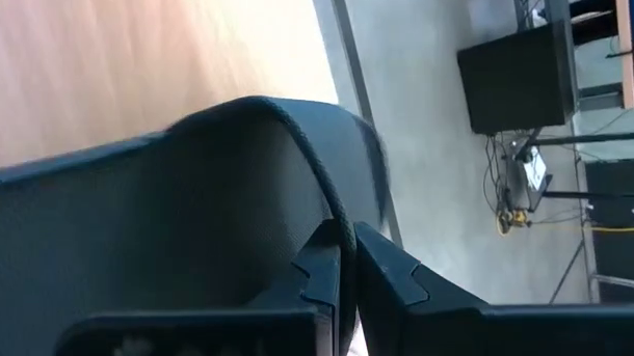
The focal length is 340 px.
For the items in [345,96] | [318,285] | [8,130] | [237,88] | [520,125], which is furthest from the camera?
[520,125]

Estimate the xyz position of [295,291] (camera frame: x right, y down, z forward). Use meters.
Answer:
(-0.004, 0.021, 0.063)

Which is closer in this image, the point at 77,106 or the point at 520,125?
the point at 77,106

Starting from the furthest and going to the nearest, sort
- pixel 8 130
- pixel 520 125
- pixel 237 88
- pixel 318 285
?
pixel 520 125 → pixel 237 88 → pixel 8 130 → pixel 318 285

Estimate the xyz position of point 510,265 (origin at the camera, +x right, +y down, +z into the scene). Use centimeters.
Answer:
(156.4, 70.4, 268.9)

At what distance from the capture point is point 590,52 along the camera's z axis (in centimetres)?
223.3

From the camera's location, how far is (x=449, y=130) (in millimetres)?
2129

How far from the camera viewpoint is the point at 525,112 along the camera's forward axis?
6.794 ft

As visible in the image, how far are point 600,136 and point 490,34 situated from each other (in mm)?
1137

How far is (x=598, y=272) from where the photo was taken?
3417 mm

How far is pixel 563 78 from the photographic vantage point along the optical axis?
190.7 cm

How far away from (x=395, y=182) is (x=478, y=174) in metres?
0.91

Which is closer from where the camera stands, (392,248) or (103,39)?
(392,248)

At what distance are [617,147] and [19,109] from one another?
14.057 feet

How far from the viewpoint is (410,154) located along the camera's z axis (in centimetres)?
187.3

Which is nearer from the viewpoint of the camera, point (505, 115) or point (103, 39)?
point (103, 39)

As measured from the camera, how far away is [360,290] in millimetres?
88

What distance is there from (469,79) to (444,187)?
76.2 centimetres

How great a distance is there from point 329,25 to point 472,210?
155.5 cm

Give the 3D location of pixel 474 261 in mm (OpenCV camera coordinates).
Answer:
(1088, 574, 2311)

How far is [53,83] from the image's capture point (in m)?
0.12

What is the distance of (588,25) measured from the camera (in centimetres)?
212.9

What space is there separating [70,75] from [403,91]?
1.87m
